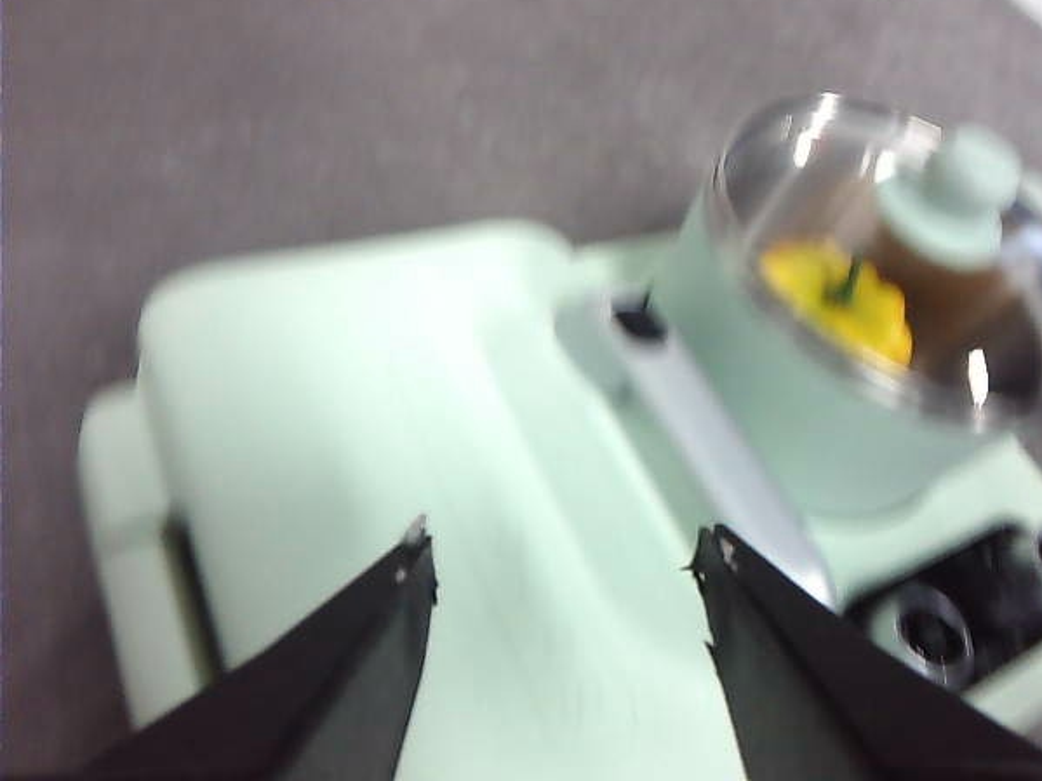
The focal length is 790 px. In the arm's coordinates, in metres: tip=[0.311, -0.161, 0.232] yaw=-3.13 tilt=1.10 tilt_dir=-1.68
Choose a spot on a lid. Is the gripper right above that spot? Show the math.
Lid: pixel (964, 307)
Spot straight below the gripper: (471, 761)
Gap right in the picture: about 0.186 m
Gap up in the picture: about 0.178 m
Picture right, in the arm's axes = (cos(yaw), sin(yaw)) = (cos(-3.13), sin(-3.13)) = (-1.000, -0.012)
Picture up, in the arm's axes = (-sin(yaw), cos(yaw)) = (0.012, -1.000)
Move = gap right * picture right + gap up * picture up = 0.186 * (-1.000, -0.012) + 0.178 * (0.012, -1.000) = (-0.184, -0.180) m
Goal = tip + move = (0.311, -0.161) + (-0.184, -0.180) = (0.127, -0.341) m
Distance to move = sqrt((-0.184)^2 + (-0.180)^2) = 0.257 m
Lined up (within 0.02 m)? 0.257 >= 0.02, so no
